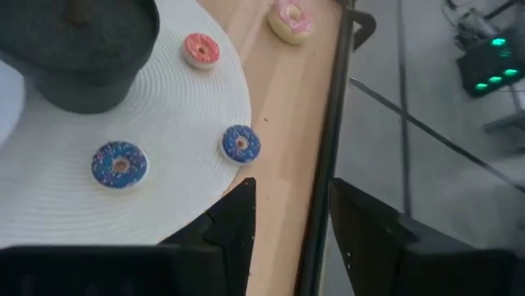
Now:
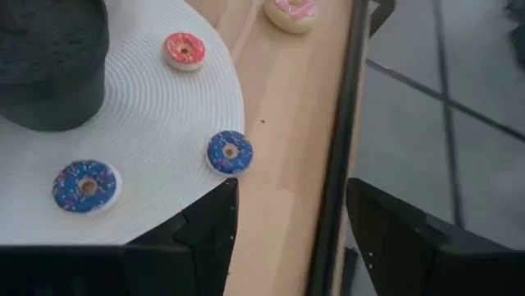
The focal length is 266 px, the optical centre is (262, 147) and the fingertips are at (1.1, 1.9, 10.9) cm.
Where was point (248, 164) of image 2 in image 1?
[257, 155]
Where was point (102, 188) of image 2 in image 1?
[135, 167]
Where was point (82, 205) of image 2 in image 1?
[118, 181]
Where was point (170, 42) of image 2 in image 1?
[190, 41]
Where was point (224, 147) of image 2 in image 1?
[237, 139]
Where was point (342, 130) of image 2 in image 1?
[331, 132]
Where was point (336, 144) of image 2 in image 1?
[326, 143]
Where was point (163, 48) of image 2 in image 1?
[183, 45]
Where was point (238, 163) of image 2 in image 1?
[249, 153]
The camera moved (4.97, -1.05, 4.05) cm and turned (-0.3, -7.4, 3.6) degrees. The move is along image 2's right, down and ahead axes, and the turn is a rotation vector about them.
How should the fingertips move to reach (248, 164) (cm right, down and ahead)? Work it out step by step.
In image 1: (257, 155)
Lens distortion: small
Corrected for the turn = (257, 155) rotated by (0.3, 7.4, -3.6) degrees = (292, 153)
Parallax in x = 292 - 248 = 44 px
Pixels from centre = 292 - 262 = 30 px
Depth = (focal length × move right - pixels from centre × move ahead) / parallax = (266 × 4.97 - 30 × 4.05) / 44 = (1322.02 - 121.5) / 44 = 1200.52 / 44 = 27.3 cm
Right of the camera = (x - centre x) × depth / focal length = (248 - 262) × 27.3 / 266 = -1.4 cm
Down from the camera = (y - centre y) × depth / focal length = (164 - 147) × 27.3 / 266 = 1.7 cm
From the fingertips = (right, down, depth) - fingertips = (-1.4, 1.7, 27.3) - (1.1, 1.9, 10.9) = (-2.5, -0.2, 16.4) cm
Would the fingertips close on that exact spot? no
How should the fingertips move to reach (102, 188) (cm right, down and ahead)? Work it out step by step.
In image 1: (135, 167)
Lens distortion: small
Corrected for the turn = (135, 167) rotated by (0.3, 7.4, -3.6) degrees = (176, 171)
Parallax in x = 176 - 102 = 74 px
Pixels from centre = 176 - 262 = -86 px
Depth = (focal length × move right - pixels from centre × move ahead) / parallax = (266 × 4.97 - (-86) × 4.05) / 74 = (1322.02 - (-348.3)) / 74 = 1670.32 / 74 = 22.6 cm
Right of the camera = (x - centre x) × depth / focal length = (102 - 262) × 22.6 / 266 = -13.6 cm
Down from the camera = (y - centre y) × depth / focal length = (188 - 147) × 22.6 / 266 = 3.5 cm
From the fingertips = (right, down, depth) - fingertips = (-13.6, 3.5, 22.6) - (1.1, 1.9, 10.9) = (-14.7, 1.6, 11.7) cm
Would the fingertips close on that exact spot? no
